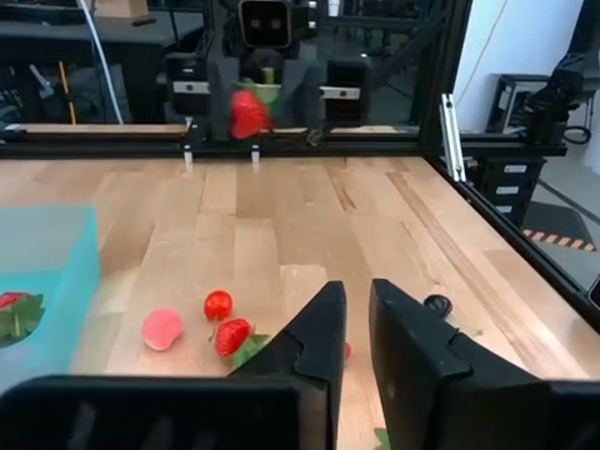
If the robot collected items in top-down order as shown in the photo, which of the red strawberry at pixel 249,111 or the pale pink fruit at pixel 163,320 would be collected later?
the pale pink fruit
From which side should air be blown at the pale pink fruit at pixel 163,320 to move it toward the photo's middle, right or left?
left
